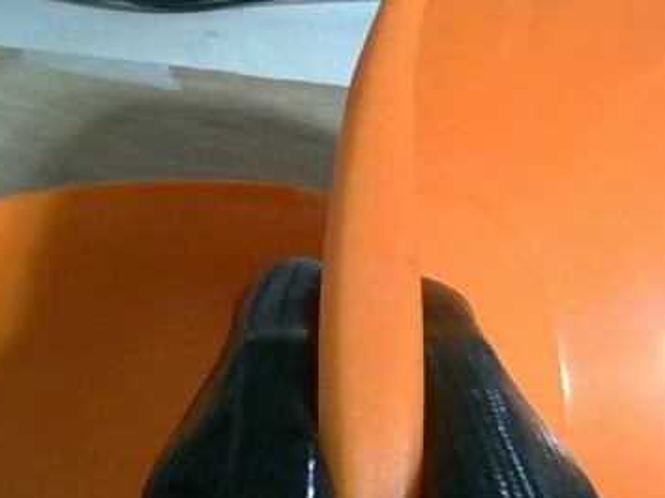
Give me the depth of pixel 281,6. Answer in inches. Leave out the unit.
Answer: 15.8
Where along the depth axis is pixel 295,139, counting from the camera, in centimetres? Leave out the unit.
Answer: 31.6
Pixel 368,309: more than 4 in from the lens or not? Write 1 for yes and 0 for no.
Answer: 0
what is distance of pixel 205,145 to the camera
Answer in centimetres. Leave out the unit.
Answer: 30.1
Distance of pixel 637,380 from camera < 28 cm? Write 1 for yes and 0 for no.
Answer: 1
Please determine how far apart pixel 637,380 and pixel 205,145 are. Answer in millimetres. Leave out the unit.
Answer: 182
